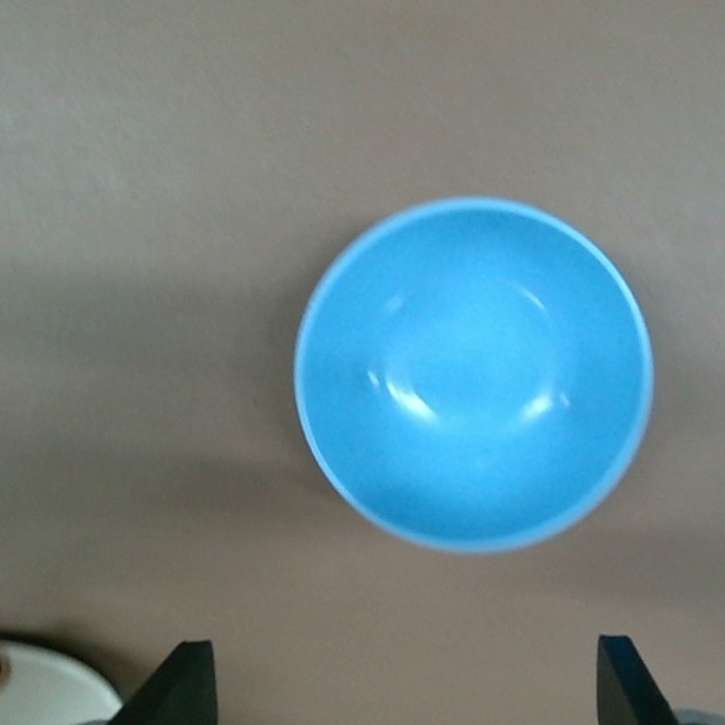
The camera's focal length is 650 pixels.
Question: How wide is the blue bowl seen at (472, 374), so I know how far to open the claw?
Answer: 134 millimeters

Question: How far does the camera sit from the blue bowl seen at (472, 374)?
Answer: 288 millimeters

